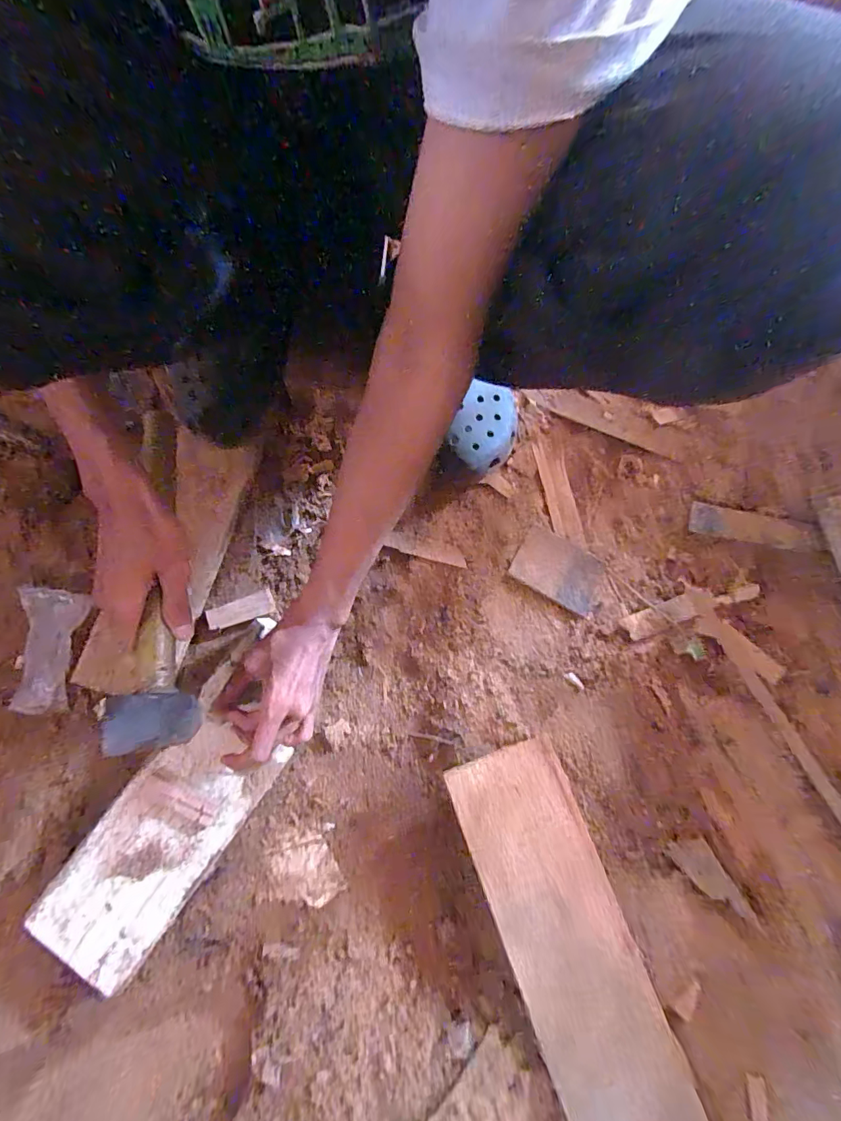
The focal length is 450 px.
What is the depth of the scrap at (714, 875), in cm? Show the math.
Endpoints: (678, 839), (751, 921)
Actual span ~ 10.9 cm
Span in pixels = sqrt((751 - 678)**2 + (921 - 839)**2) = 110 px
Distance from the camera = focal length * actual span / span in pixels = 450 * 10.9 / 110 = 44.6 cm
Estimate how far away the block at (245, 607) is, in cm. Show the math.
Endpoints: (206, 621), (274, 600)
Actual span ~ 8.2 cm
Span in pixels = sqrt((274 - 206)**2 + (621 - 600)**2) = 71 px
Distance from the camera = focal length * actual span / span in pixels = 450 * 8.2 / 71 = 52.0 cm
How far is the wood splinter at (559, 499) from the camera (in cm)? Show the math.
Endpoints: (545, 441), (571, 541)
Actual span ~ 12.4 cm
Span in pixels = sqrt((571 - 545)**2 + (541 - 441)**2) = 103 px
Distance from the camera = focal length * actual span / span in pixels = 450 * 12.4 / 103 = 54.2 cm
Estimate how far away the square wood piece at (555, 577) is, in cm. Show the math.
Endpoints: (518, 547), (600, 594)
Actual span ~ 10.9 cm
Span in pixels = sqrt((600 - 518)**2 + (594 - 547)**2) = 95 px
Distance from the camera = focal length * actual span / span in pixels = 450 * 10.9 / 95 = 51.6 cm
